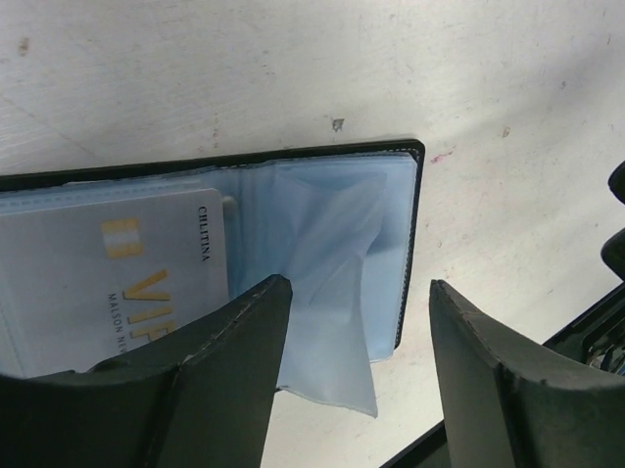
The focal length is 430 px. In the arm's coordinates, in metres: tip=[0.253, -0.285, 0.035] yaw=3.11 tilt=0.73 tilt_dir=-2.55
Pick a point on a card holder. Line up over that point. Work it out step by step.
Card holder: at (406, 244)
Spot straight below the gripper: (342, 273)
Offset right in the image ~ 0.034 m
Offset up in the image ~ 0.000 m
Image right, in the arm's axes = (cos(yaw), sin(yaw)) = (cos(3.11), sin(3.11)) = (-1.000, 0.032)
Image up, in the arm's axes = (-sin(yaw), cos(yaw)) = (-0.032, -1.000)
Move = offset right * image right + offset up * image up = 0.034 * (-1.000, 0.032) + 0.000 * (-0.032, -1.000) = (-0.034, 0.001) m
Target = tip + move = (0.253, -0.285) + (-0.034, 0.001) = (0.219, -0.284) m
Length of the move = sqrt((-0.034)**2 + 0.001**2) = 0.034 m
Lined up already (within 0.02 m)? 0.034 >= 0.02, so no
